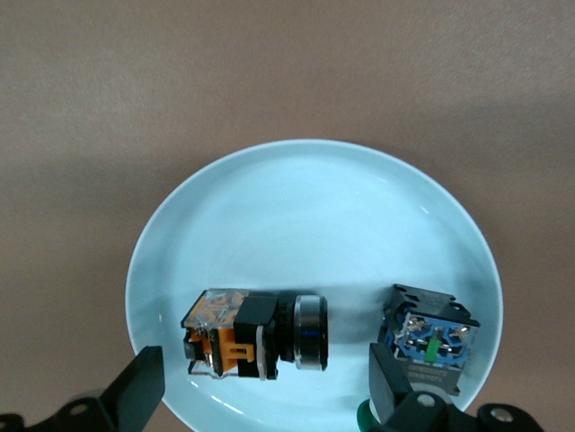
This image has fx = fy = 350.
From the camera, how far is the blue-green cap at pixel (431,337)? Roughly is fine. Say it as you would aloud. Sixteen centimetres.
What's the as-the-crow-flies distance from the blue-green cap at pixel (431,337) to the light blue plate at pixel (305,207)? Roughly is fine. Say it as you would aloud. Eight centimetres.
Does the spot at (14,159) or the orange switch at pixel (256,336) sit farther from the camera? The spot at (14,159).
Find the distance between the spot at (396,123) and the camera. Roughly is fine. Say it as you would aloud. Sixteen centimetres.
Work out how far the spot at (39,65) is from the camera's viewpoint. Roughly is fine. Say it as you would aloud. Sixteen centimetres.
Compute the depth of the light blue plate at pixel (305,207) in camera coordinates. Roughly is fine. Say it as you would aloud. Seventeen centimetres.
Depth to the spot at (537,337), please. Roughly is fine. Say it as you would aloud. Eighteen centimetres.
